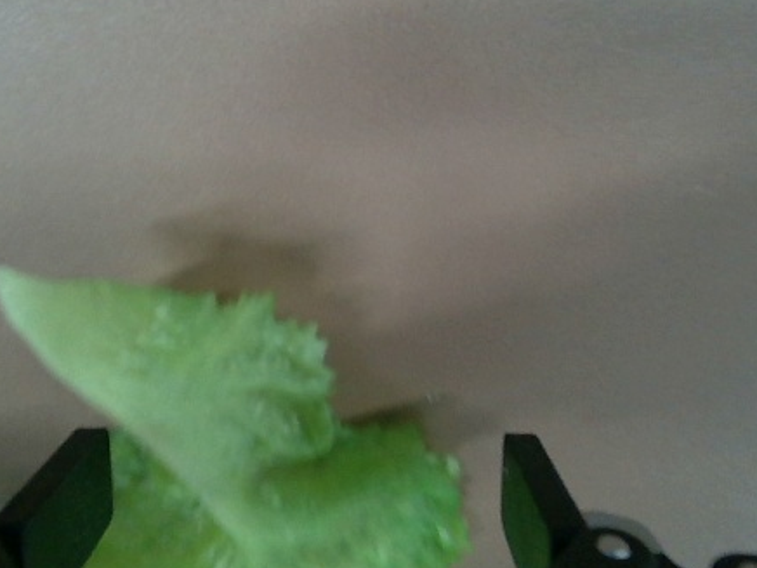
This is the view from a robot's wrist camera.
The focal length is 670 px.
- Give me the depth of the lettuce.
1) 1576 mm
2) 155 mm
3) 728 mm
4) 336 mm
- 2
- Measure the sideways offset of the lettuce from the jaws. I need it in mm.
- 11 mm to the left
